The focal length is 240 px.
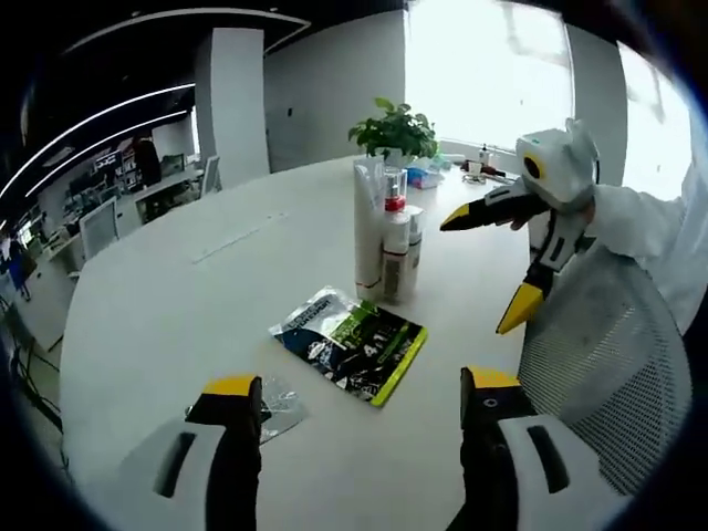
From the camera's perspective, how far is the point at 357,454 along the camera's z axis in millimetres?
157

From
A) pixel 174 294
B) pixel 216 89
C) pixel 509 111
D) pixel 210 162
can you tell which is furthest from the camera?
pixel 216 89

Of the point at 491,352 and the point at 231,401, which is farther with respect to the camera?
the point at 491,352

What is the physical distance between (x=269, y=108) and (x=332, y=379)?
4060 mm

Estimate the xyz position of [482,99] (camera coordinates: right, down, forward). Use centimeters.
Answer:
(121.2, -162.5, 161.8)

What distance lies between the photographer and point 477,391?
7.9cm

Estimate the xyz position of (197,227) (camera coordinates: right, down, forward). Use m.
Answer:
(-0.477, -0.114, 0.572)

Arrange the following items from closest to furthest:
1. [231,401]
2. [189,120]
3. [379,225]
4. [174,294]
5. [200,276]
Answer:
[231,401]
[379,225]
[174,294]
[200,276]
[189,120]

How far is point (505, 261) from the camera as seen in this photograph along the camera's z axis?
1.322 ft

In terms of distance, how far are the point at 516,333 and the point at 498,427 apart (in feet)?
0.872

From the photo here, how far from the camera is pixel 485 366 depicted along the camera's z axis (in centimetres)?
22.5

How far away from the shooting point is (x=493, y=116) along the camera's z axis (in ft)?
5.432

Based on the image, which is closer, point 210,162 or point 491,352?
point 491,352

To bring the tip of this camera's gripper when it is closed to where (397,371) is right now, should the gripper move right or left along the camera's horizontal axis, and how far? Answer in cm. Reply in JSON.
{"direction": "right", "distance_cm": 4.4}

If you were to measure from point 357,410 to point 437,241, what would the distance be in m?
0.371

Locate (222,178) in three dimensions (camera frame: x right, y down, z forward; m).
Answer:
(-1.677, -1.077, 2.416)

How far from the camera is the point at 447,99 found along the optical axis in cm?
181.3

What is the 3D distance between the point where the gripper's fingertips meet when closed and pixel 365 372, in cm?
12.0

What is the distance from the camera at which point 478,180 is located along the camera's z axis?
98.2 cm

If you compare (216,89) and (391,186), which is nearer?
(391,186)

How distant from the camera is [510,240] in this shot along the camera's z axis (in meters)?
0.480

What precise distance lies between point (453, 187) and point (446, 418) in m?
0.868

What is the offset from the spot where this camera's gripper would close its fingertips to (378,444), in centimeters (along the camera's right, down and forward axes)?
(2.1, 10.8, 4.0)

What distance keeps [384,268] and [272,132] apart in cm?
386.0

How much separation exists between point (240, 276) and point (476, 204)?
379mm

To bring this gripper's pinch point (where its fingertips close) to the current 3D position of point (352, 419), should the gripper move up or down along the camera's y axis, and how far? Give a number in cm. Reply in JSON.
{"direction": "down", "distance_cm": 9.4}

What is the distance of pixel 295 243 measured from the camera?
1.523ft
